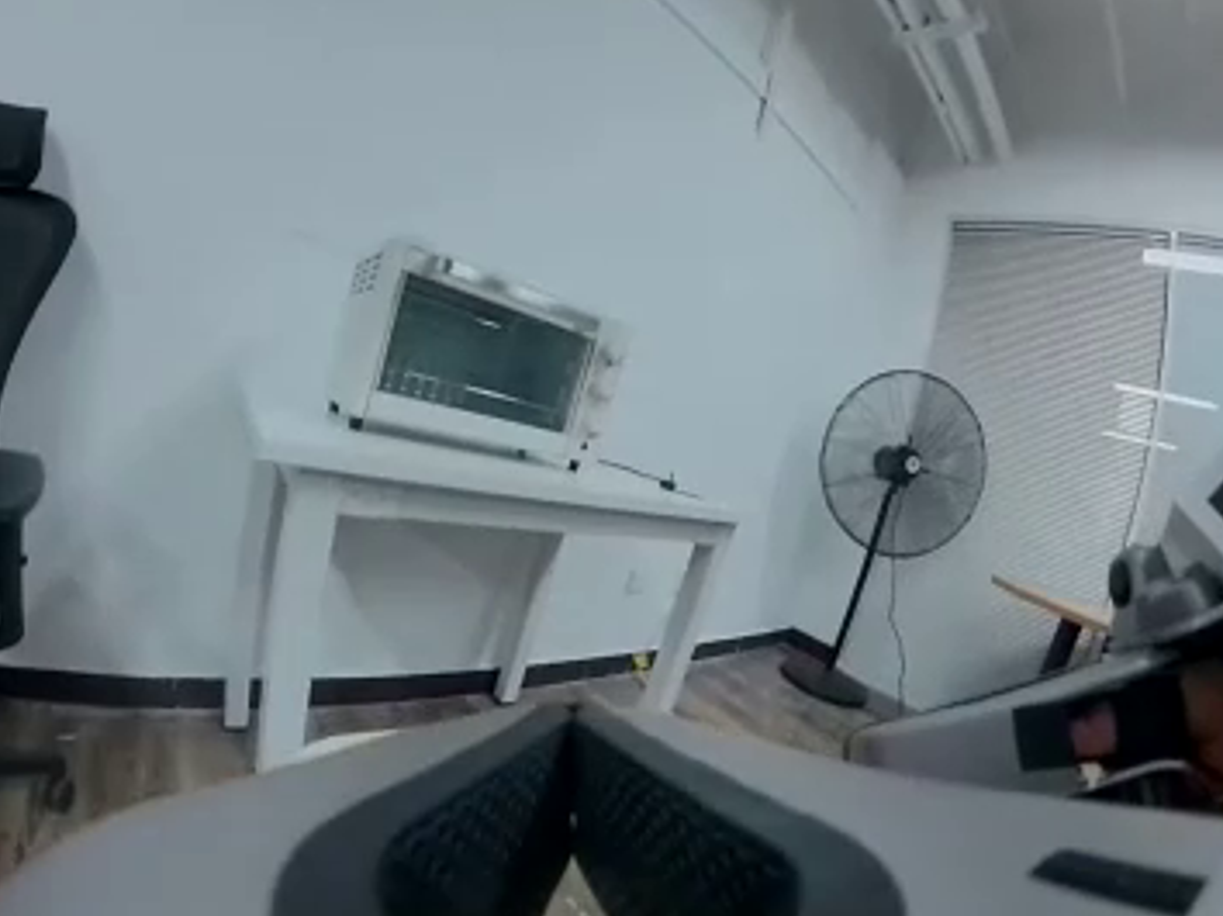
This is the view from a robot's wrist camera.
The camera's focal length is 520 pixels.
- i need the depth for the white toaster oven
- 0.690 m
